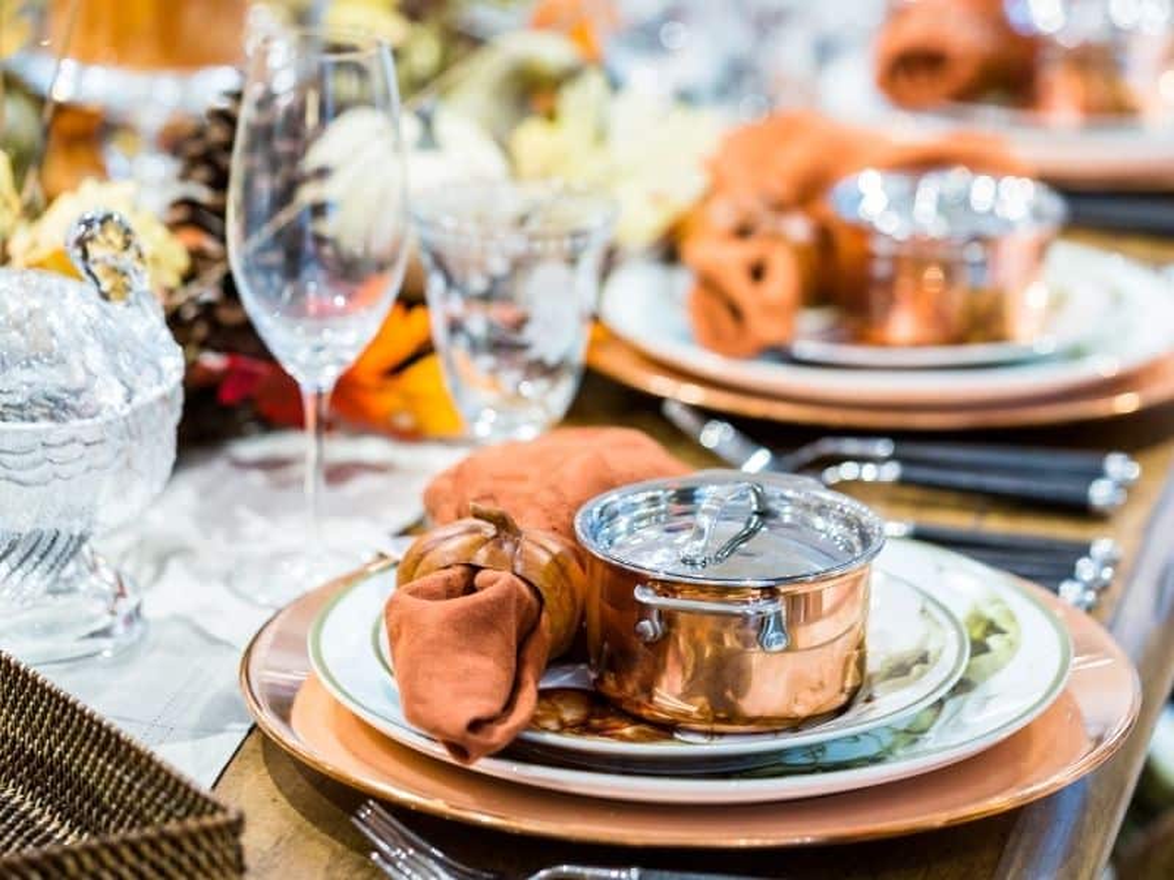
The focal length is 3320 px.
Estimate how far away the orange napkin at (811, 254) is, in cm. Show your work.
Opposite edges: (718, 353), (979, 135)
Real span across the line of sight ≈ 16.1 cm
Span in the image = √((979 − 718)² + (353 − 135)²) = 340 px
Distance from the camera = focal length × real span / span in the image = 3320 × 16.1 / 340 = 157.2 cm
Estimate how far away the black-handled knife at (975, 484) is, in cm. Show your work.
Opposite edges: (833, 464), (1127, 499)
Real span across the line of sight ≈ 12.3 cm
Span in the image = √((1127 − 833)² + (499 − 464)²) = 296 px
Distance from the camera = focal length × real span / span in the image = 3320 × 12.3 / 296 = 138.0 cm
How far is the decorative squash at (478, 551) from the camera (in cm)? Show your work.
Opposite edges: (410, 544), (580, 625)
Real span across the line of sight ≈ 6.3 cm
Span in the image = √((580 − 410)² + (625 − 544)²) = 188 px
Distance from the camera = focal length × real span / span in the image = 3320 × 6.3 / 188 = 111.3 cm
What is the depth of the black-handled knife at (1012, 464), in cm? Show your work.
Opposite edges: (890, 446), (1139, 470)
Real span across the line of sight ≈ 10.6 cm
Span in the image = √((1139 − 890)² + (470 − 446)²) = 250 px
Distance from the camera = focal length × real span / span in the image = 3320 × 10.6 / 250 = 140.8 cm
